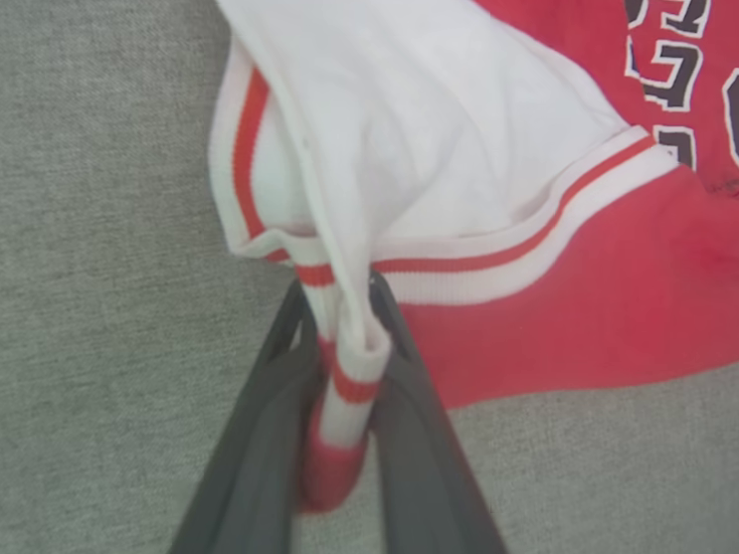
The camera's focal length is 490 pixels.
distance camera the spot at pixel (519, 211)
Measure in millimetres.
Depth: 139 mm.

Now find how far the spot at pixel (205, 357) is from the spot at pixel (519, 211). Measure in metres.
It's about 0.099 m.

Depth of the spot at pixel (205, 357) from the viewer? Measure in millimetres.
That's 140 mm.

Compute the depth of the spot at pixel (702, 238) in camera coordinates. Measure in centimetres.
Maybe 17.0 cm.

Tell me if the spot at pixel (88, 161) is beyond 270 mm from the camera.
No

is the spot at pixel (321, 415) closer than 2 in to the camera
No

